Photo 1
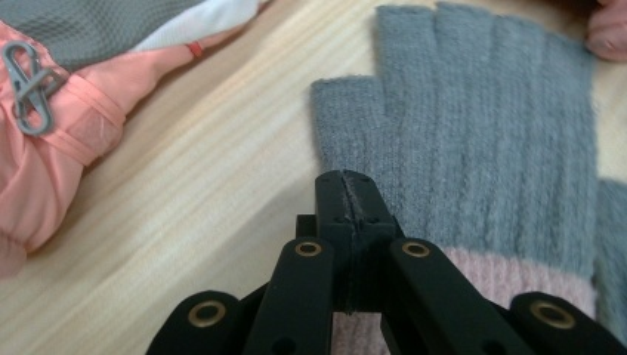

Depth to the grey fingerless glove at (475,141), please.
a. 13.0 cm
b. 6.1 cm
a. 13.0 cm
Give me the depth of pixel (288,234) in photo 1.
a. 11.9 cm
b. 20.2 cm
a. 11.9 cm
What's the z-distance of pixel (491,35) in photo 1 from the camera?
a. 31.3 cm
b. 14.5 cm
b. 14.5 cm
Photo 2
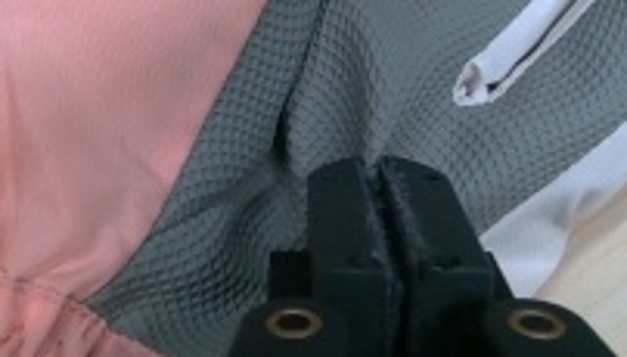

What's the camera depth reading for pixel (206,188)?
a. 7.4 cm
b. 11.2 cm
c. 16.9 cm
b. 11.2 cm
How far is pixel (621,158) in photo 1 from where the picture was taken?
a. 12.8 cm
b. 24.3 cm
a. 12.8 cm
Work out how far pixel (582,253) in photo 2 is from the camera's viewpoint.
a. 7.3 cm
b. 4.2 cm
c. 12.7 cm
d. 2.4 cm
c. 12.7 cm
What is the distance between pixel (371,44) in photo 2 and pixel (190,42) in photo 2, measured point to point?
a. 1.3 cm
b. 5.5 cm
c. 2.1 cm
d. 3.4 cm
d. 3.4 cm
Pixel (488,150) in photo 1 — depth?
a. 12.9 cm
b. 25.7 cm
a. 12.9 cm
